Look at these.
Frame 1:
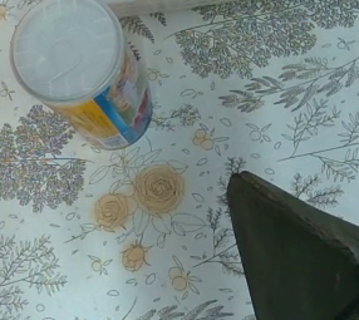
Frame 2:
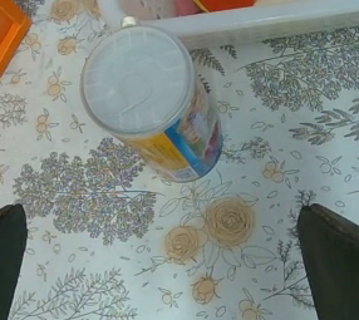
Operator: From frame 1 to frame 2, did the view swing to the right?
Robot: no
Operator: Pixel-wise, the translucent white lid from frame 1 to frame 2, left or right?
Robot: right
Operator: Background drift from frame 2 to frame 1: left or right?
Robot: left
